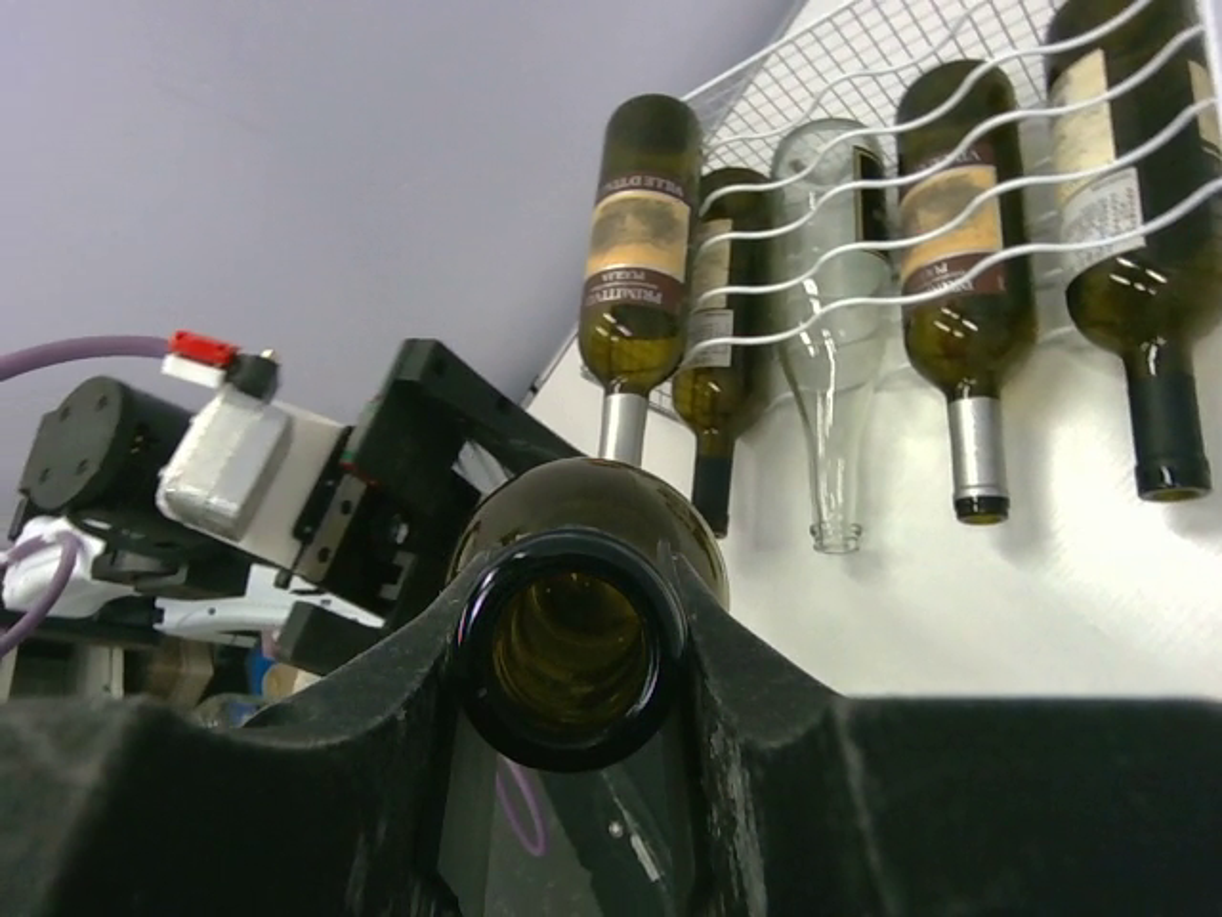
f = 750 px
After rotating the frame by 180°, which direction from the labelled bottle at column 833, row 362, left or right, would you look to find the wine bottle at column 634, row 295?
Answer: right
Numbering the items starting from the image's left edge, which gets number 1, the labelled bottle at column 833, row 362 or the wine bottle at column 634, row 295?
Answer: the wine bottle
